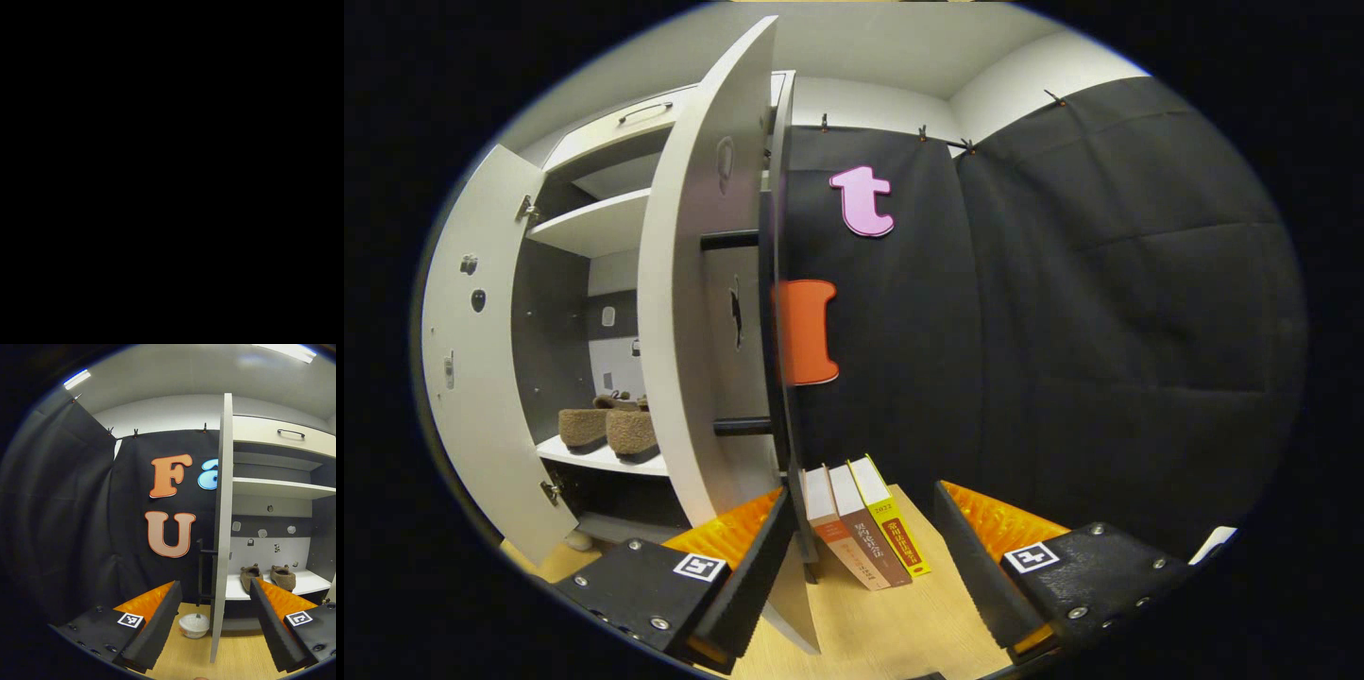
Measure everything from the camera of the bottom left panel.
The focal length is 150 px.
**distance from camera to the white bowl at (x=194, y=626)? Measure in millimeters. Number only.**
433

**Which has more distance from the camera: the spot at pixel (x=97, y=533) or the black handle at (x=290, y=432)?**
spot at pixel (x=97, y=533)

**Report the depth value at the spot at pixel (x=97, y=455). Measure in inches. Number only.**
34.6

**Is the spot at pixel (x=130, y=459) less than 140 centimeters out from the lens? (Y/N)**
Y.

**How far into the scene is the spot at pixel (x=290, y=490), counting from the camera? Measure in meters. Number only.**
0.429

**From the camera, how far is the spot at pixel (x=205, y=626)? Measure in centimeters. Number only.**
42.5

